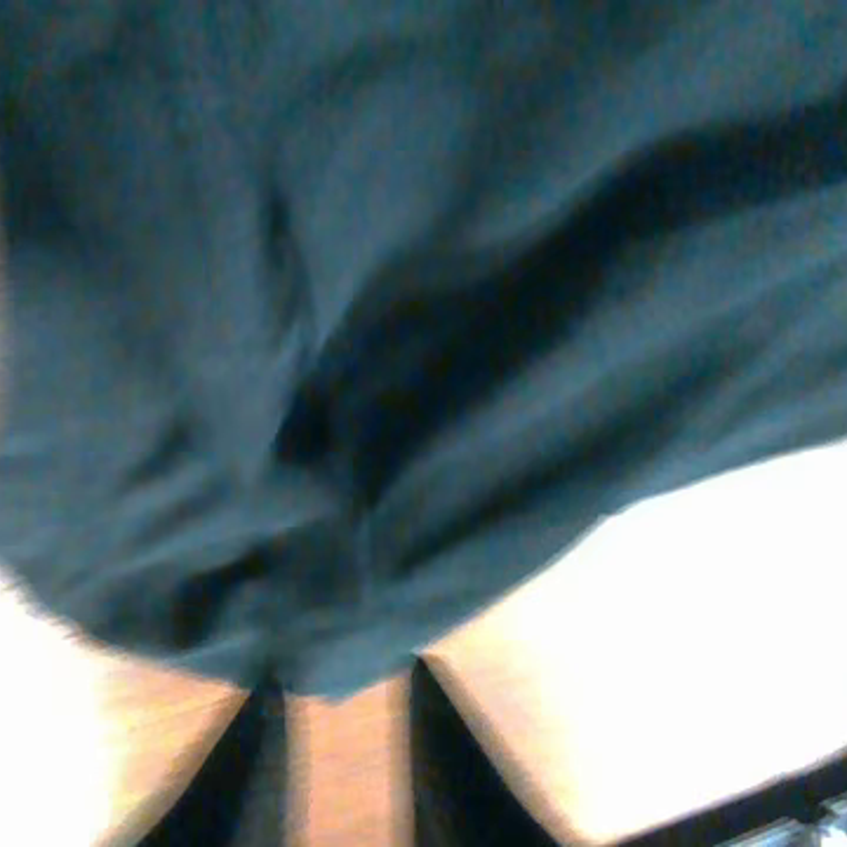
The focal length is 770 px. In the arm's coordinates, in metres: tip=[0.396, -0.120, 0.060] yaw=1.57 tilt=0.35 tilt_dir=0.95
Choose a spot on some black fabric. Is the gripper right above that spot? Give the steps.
Black fabric: at (476, 262)
Going straight down, the gripper lands at: (250, 393)
Gap right in the image: about 0.046 m
Gap up in the image: about 0.020 m
Image right, in the arm's axes = (cos(yaw), sin(yaw)) = (cos(1.57), sin(1.57)) = (0.001, 1.000)
Image up, in the arm's axes = (-sin(yaw), cos(yaw)) = (-1.000, 0.001)
Move = gap right * image right + gap up * image up = 0.046 * (0.001, 1.000) + 0.020 * (-1.000, 0.001) = (-0.020, 0.046) m
Goal = tip + move = (0.396, -0.120) + (-0.020, 0.046) = (0.376, -0.074) m
Length of the move = sqrt((-0.020)^2 + 0.046^2) = 0.050 m
Lined up (within 0.02 m)? 0.050 >= 0.02, so no
